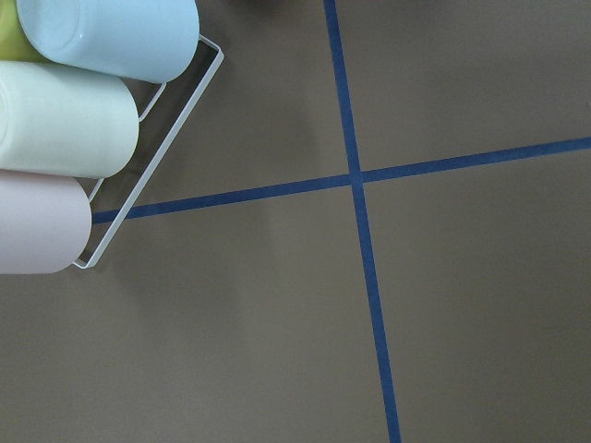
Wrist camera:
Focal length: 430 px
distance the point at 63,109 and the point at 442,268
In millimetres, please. about 314 mm
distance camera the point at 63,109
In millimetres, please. about 253 mm
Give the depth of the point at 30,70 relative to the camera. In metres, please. about 0.242 m
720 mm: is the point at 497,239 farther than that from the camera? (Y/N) N
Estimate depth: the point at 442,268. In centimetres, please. about 38.0 cm
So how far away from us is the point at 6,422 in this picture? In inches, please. about 15.8 in
